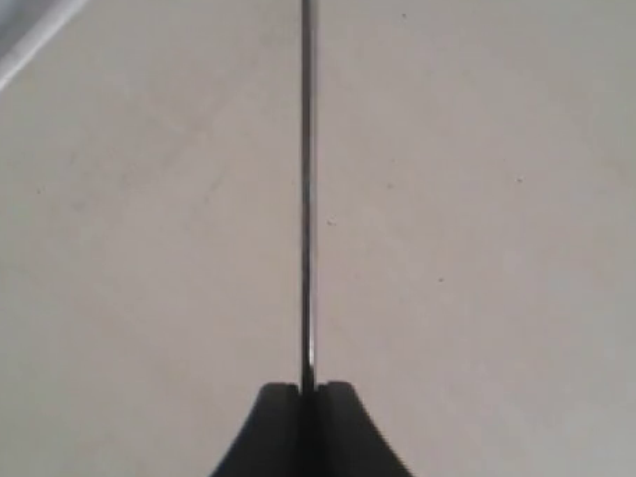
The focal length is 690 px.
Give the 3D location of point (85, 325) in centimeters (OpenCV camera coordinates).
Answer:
(-8.6, 3.2, 25.3)

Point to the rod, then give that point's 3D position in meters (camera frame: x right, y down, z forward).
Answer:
(307, 145), at (-0.004, -0.035, 0.261)

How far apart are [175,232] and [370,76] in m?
0.095

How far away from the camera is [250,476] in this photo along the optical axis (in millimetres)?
85

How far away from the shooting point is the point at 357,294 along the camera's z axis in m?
0.266

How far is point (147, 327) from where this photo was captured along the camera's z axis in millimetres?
256

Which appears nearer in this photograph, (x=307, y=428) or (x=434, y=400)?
(x=307, y=428)

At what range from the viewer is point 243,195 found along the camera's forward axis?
0.850 ft

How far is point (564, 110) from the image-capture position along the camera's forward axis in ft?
0.902

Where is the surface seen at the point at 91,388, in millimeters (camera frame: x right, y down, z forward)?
(-84, 56, 254)

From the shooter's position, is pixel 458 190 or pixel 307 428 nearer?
pixel 307 428

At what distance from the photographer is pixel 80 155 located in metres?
0.251

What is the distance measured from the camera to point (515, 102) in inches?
10.71

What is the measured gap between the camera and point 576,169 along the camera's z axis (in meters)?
0.276

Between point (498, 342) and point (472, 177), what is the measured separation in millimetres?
66

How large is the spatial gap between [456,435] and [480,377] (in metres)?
0.025

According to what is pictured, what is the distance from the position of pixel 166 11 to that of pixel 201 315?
0.113 meters
